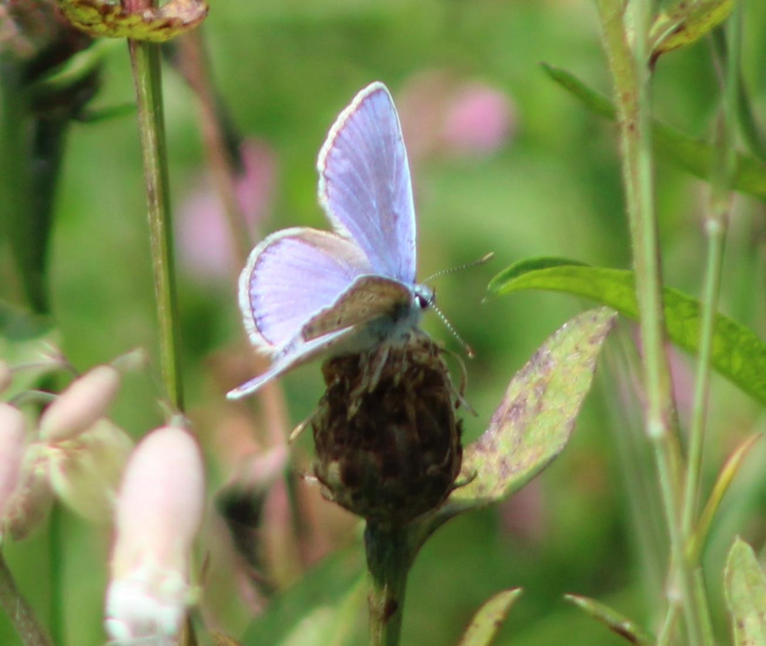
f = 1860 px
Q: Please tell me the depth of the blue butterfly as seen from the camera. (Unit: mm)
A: 175
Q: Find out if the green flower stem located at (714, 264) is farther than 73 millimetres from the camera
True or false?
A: true
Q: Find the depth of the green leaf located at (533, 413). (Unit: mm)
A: 167
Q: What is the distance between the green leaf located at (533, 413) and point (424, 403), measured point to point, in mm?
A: 12
